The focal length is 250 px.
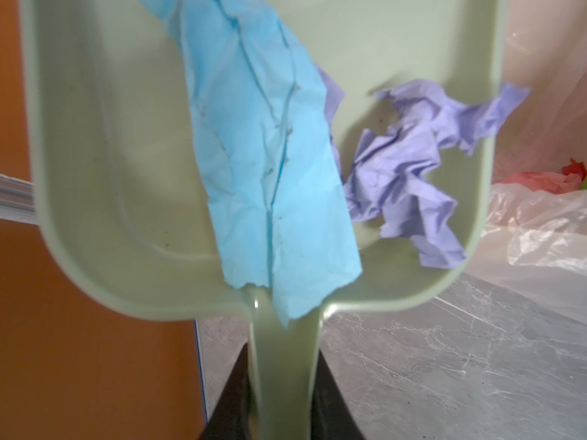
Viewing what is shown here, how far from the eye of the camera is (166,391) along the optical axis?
46.1cm

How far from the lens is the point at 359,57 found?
0.252 feet

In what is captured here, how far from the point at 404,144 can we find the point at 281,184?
0.125 ft

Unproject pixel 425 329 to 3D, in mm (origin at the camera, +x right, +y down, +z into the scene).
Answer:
(185, 145, 361)

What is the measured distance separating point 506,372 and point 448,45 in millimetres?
392

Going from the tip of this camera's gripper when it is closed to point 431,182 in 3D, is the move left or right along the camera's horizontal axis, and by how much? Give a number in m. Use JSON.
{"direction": "right", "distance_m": 0.052}

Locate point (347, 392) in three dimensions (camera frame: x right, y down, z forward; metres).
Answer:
(0.081, 0.245, 0.383)

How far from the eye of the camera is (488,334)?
333 mm

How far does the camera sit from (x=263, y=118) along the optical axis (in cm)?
6.3

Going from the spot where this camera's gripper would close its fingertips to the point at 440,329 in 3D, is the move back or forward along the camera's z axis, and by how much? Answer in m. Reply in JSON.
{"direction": "forward", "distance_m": 0.260}

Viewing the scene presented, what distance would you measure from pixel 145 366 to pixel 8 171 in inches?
14.75

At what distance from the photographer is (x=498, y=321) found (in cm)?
33.1

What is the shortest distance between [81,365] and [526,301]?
2.057 ft

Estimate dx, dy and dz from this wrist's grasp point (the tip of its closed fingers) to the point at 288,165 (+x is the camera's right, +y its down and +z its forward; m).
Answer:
(0.004, -0.063, -0.029)

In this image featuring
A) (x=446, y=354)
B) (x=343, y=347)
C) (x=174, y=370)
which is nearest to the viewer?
(x=446, y=354)

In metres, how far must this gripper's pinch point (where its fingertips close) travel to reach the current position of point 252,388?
0.020

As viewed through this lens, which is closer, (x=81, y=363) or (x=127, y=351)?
(x=81, y=363)

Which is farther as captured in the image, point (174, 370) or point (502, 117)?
point (174, 370)

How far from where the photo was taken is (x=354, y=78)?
78 mm

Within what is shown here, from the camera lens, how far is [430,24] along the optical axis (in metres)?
0.075

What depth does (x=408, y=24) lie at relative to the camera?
0.247 ft

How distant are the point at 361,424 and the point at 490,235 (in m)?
0.360

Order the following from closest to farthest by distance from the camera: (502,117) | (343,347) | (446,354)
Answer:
(502,117), (446,354), (343,347)

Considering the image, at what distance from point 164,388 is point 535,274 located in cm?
56.2

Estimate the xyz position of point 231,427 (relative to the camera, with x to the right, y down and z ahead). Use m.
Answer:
(-0.016, 0.049, 0.062)

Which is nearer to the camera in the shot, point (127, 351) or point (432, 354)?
point (432, 354)

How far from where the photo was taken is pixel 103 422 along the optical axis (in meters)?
0.363
